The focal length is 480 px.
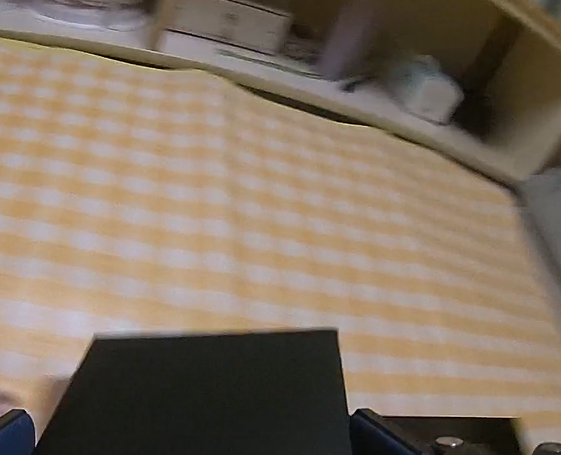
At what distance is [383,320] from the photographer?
0.454 metres

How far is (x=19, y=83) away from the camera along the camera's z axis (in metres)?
0.458

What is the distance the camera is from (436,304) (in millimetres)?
503

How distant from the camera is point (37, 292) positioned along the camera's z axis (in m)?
0.314

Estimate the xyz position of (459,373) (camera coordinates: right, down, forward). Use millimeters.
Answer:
(186, 139, 449)

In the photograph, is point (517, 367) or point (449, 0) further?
point (449, 0)

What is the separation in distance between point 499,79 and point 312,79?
484mm

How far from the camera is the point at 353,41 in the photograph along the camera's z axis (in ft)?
2.268

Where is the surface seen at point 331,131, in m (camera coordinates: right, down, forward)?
(0.071, -0.129, 0.643)

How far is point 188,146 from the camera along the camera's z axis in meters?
0.493

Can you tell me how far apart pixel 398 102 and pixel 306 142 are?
27.5 centimetres

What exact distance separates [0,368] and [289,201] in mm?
334

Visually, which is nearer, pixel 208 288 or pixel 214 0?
pixel 208 288

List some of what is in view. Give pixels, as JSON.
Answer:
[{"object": "flat black lid", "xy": [199, 432]}]

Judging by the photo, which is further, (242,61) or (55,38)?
(242,61)

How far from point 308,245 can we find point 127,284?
0.634ft

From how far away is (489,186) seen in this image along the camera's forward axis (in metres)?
0.714

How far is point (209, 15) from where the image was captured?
64.6 cm
